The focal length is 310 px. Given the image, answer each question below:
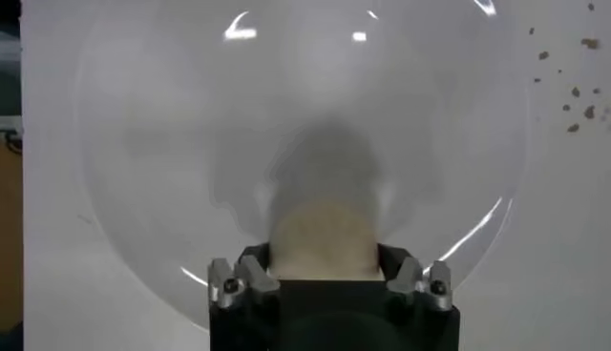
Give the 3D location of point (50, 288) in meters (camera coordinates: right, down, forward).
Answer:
(-0.196, 0.084, 0.234)

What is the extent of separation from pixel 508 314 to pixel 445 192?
0.116 meters

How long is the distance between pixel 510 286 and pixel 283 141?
8.67 inches

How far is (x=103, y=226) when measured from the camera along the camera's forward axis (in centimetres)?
22.4

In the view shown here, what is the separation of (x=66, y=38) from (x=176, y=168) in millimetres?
129

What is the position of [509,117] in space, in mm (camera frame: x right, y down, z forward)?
(159, -47, 247)

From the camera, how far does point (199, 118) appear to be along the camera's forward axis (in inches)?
9.25

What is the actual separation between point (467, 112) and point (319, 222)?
14.5 centimetres

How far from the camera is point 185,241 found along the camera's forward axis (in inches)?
9.31

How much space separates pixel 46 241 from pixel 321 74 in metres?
0.244

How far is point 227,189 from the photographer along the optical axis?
9.37 inches

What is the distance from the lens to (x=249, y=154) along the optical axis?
0.239m

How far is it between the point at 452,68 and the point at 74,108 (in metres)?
0.292

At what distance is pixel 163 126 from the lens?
0.761 ft

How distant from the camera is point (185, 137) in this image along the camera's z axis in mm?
234

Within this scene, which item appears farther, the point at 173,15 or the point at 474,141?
the point at 474,141

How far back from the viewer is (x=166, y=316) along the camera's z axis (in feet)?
0.784

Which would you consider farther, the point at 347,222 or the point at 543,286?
the point at 543,286

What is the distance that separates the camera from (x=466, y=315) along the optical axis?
9.96 inches

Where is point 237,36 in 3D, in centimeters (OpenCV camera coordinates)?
(-5.4, -10.5, 23.4)
